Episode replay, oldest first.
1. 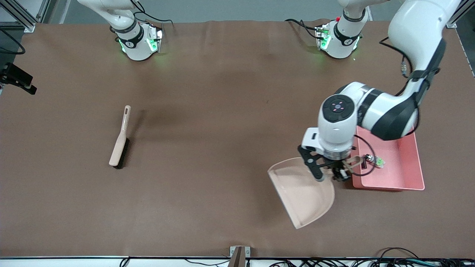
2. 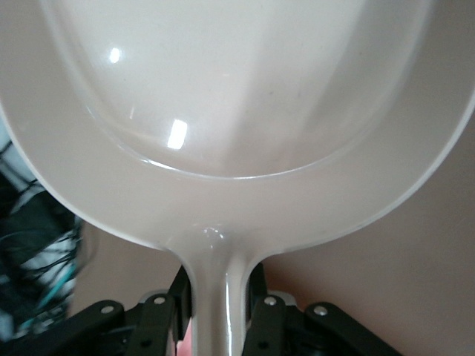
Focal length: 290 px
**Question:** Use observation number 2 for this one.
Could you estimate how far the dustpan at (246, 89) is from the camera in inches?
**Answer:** The camera is 6.9 inches from the dustpan at (246, 89).

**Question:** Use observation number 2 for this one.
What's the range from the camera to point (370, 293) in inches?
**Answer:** That's 14.3 inches.

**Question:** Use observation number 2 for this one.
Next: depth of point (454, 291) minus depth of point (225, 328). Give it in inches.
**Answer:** By about 7.7 inches.

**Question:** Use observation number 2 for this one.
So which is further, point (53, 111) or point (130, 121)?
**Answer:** I'd go with point (130, 121).

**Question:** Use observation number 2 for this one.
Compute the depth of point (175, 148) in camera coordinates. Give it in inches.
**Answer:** I'd estimate 7.3 inches.

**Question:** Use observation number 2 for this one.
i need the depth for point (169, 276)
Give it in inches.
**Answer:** I'd say 18.4 inches.

